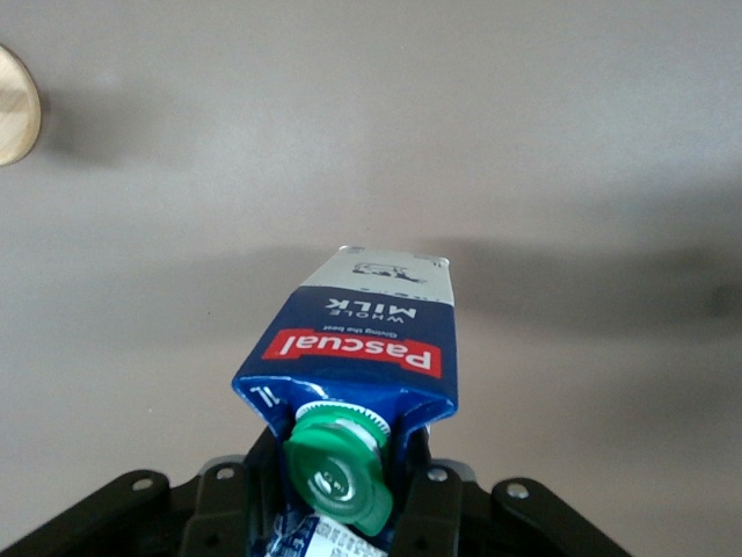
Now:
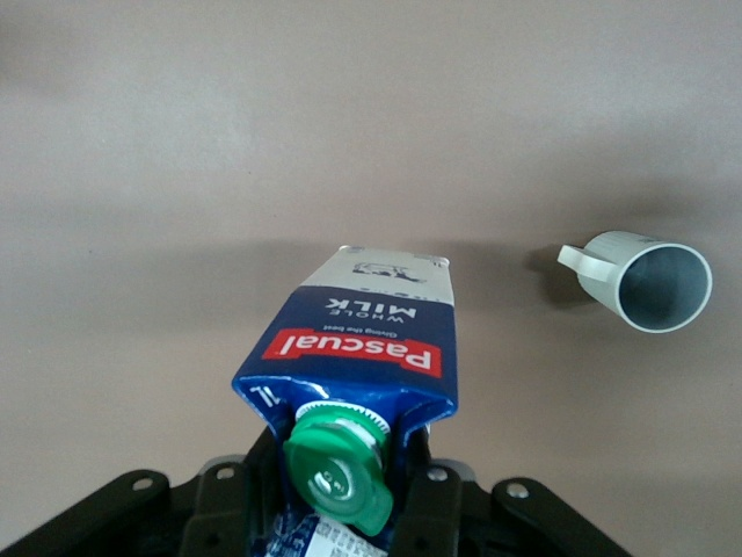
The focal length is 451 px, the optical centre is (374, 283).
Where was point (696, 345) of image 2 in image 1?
out of view
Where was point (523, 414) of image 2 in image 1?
[660, 466]
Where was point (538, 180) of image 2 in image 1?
[674, 221]
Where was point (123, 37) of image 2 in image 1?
[244, 106]
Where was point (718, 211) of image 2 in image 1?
out of view
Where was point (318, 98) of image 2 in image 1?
[438, 151]
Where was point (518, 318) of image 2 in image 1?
[654, 365]
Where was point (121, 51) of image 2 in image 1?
[241, 119]
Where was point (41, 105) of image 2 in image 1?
[165, 175]
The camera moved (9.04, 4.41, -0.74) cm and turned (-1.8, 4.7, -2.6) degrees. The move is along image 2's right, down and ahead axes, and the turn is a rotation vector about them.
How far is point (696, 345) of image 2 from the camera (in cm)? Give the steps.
In image 1: out of view, so can't triangulate
Depth ~ 50.4 cm
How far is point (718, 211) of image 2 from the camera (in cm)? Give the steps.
In image 1: out of view, so can't triangulate
Depth ~ 46.5 cm
